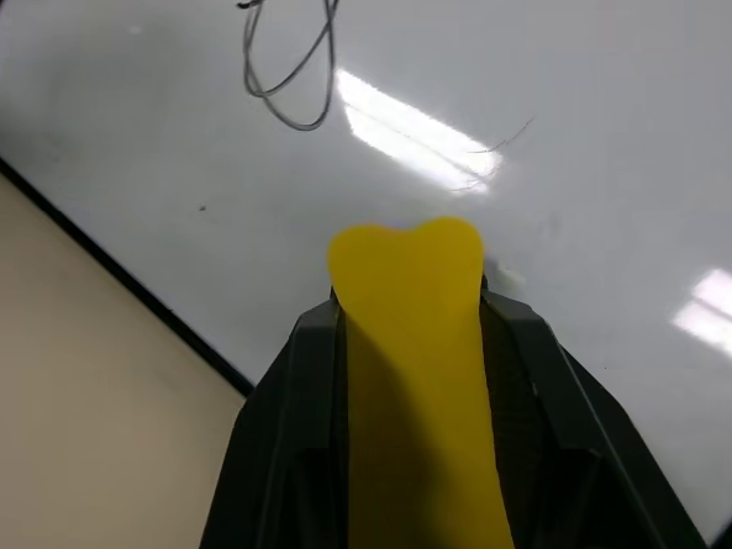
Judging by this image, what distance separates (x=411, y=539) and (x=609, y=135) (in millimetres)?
95

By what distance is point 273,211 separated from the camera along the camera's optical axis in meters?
0.14

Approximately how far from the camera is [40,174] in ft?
0.55

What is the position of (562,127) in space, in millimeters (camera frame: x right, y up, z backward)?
(46, 34, -113)

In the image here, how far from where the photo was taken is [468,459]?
3.32 inches

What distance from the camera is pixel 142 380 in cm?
14.1

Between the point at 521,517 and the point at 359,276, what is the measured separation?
0.05 m

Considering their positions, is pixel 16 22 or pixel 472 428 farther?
pixel 16 22

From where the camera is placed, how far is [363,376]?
0.09 metres

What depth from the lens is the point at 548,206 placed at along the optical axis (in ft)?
0.37

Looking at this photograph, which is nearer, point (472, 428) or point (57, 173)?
point (472, 428)

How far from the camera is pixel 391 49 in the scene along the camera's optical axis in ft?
0.42

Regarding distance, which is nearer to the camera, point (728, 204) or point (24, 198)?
point (728, 204)

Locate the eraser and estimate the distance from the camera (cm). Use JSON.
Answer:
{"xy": [411, 332], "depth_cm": 9.1}

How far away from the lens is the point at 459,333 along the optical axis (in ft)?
0.29

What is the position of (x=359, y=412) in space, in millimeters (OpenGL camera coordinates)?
(-1, -25, -89)

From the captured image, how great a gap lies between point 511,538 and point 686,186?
0.267ft

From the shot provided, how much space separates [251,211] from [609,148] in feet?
0.31
